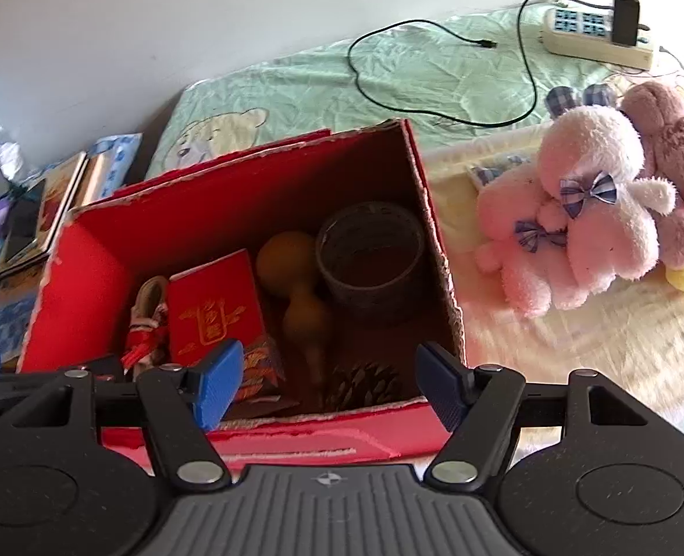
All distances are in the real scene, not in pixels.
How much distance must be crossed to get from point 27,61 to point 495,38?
81.1cm

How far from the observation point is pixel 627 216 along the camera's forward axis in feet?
0.776

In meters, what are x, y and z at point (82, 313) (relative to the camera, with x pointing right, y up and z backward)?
(-0.221, -0.035, -0.323)

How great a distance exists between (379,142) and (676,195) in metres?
0.227

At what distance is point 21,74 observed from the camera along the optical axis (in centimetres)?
58.7

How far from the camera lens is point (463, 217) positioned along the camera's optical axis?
1.248 feet

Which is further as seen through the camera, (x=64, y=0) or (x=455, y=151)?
(x=64, y=0)

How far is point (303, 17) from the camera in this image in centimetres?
58.6

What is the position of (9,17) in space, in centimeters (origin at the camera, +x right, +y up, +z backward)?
(-58.9, 44.3, -49.0)

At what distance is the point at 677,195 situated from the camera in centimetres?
24.3

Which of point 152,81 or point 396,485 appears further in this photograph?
point 152,81

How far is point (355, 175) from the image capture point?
1.045ft

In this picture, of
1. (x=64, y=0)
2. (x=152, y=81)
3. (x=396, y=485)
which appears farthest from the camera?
(x=152, y=81)

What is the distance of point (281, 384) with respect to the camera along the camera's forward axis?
294 mm

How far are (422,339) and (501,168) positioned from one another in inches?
7.38

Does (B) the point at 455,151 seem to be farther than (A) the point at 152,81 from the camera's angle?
No

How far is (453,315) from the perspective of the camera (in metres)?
0.195

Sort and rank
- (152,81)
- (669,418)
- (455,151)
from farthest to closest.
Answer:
(152,81), (455,151), (669,418)

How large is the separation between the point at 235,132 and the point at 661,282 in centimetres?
52.5

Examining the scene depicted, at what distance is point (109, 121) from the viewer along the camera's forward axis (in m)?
0.709

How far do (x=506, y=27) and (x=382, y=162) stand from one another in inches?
16.86

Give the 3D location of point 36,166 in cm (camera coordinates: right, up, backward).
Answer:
(-65.4, 22.4, -73.9)

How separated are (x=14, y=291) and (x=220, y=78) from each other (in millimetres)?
478
